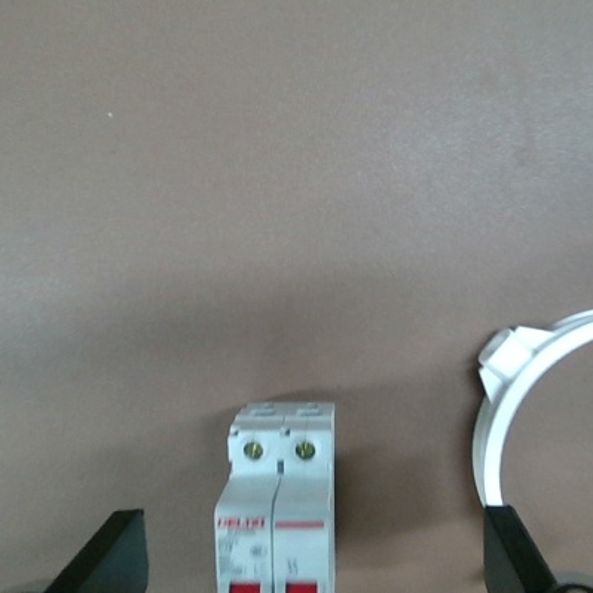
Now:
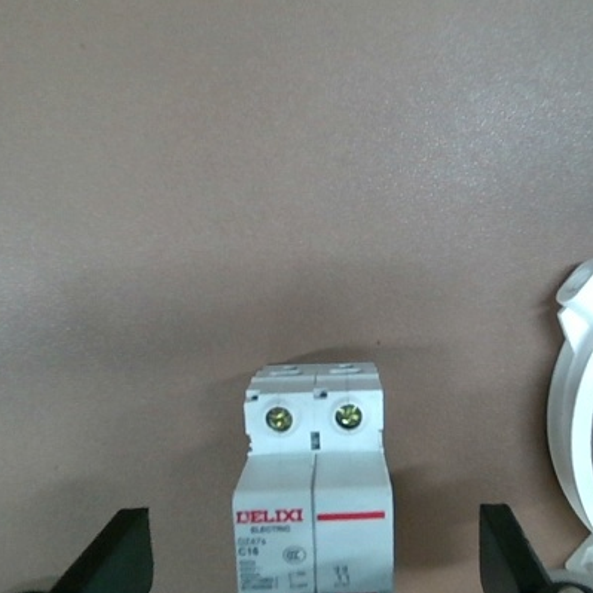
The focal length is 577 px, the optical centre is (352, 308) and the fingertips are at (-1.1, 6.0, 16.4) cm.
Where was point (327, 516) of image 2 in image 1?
[283, 524]
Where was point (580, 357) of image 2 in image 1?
[493, 406]
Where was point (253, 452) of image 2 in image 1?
[233, 474]
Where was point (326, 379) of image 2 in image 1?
[291, 420]
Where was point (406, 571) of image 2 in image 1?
[348, 559]
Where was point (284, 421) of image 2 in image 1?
[257, 452]
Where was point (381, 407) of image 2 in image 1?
[331, 443]
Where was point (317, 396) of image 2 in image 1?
[283, 433]
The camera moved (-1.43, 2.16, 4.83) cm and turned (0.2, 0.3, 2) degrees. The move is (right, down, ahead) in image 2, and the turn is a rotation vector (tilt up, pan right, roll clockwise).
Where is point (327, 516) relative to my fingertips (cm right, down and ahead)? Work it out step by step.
In image 1: (283, 524)
Lens distortion: small
Corrected for the turn = (283, 524) rotated by (-0.2, -0.3, -2) degrees = (287, 529)
Shift in x = 287 - 327 = -40 px
Pixels from centre = 287 - 352 = -65 px
Depth = (focal length × move right - pixels from centre × move ahead) / shift = (577 × (-1.43) - (-65) × 4.83) / (-40) = (-825.11 - (-313.95)) / (-40) = -511.16 / (-40) = 12.8 cm
Right of the camera = (x - centre x) × depth / focal length = (327 - 352) × 12.8 / 577 = -0.6 cm
Down from the camera = (y - centre y) × depth / focal length = (516 - 308) × 12.8 / 577 = 4.6 cm
From the fingertips = (right, down, depth) - fingertips = (-0.6, 4.6, 12.8) - (-1.1, 6.0, 16.4) = (0.5, -1.4, -3.6) cm
Between the fingers? maybe
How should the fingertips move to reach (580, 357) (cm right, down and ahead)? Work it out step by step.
In image 1: (493, 406)
Lens distortion: small
Corrected for the turn = (493, 406) rotated by (-0.2, -0.3, -2) degrees = (493, 403)
Shift in x = 493 - 580 = -87 px
Pixels from centre = 493 - 352 = 141 px
Depth = (focal length × move right - pixels from centre × move ahead) / shift = (577 × (-1.43) - 141 × 4.83) / (-87) = (-825.11 - 681.03) / (-87) = -1506.14 / (-87) = 17.3 cm
Right of the camera = (x - centre x) × depth / focal length = (580 - 352) × 17.3 / 577 = 6.8 cm
Down from the camera = (y - centre y) × depth / focal length = (357 - 308) × 17.3 / 577 = 1.5 cm
From the fingertips = (right, down, depth) - fingertips = (6.8, 1.5, 17.3) - (-1.1, 6.0, 16.4) = (7.9, -4.5, 0.9) cm
Between the fingers? no
